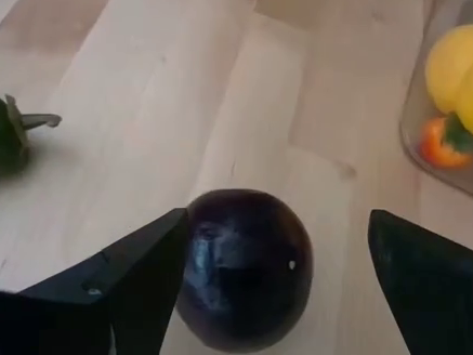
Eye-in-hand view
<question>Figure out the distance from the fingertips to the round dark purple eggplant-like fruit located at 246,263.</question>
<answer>Estimated at 1.1 in.</answer>
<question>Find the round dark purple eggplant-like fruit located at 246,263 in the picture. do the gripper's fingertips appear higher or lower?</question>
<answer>The gripper's fingertips are higher in the picture.</answer>
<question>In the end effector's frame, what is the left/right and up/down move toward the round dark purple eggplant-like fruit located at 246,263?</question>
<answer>Move 0.5 in left and 0.9 in down.</answer>
